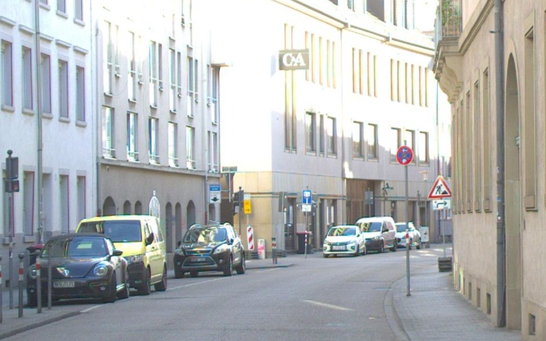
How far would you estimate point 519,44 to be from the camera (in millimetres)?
28899

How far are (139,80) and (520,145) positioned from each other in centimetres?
3396

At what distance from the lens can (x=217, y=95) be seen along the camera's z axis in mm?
75177

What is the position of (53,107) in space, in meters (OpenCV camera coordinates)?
(-5.63, -1.61, 50.04)

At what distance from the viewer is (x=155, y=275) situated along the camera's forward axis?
45.2 m

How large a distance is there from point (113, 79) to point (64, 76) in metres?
5.85

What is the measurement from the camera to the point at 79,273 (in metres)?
40.0

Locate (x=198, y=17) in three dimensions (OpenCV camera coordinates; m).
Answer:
(-2.72, -5.54, 71.32)

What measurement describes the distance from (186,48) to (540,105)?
4401cm

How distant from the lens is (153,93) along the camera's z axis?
63.9 meters

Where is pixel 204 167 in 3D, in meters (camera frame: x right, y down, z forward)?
(-2.51, -0.10, 71.77)

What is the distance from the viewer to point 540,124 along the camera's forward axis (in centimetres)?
2565

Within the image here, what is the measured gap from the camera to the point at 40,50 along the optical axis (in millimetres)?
48780

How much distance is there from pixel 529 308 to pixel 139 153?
112 ft

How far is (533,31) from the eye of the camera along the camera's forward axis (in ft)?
87.4

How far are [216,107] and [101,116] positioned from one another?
18.7 metres

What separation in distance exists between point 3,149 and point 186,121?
955 inches

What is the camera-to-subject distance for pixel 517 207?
28808 mm
